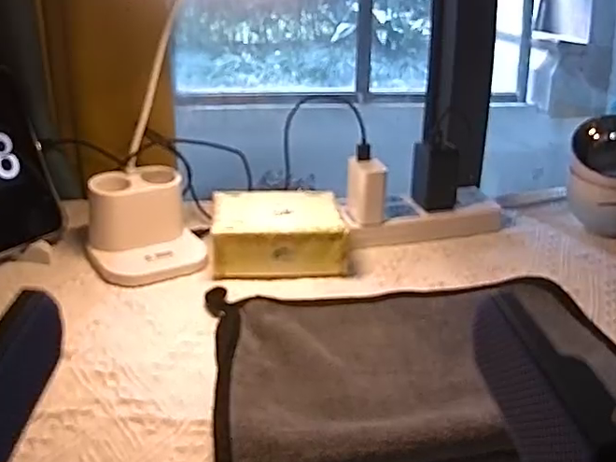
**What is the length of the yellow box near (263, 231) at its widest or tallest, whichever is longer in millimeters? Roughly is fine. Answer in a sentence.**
I'd say 117 millimeters.

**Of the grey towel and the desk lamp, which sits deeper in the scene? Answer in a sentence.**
It's the desk lamp.

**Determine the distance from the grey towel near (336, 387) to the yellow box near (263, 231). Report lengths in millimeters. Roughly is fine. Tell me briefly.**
About 169 millimeters.

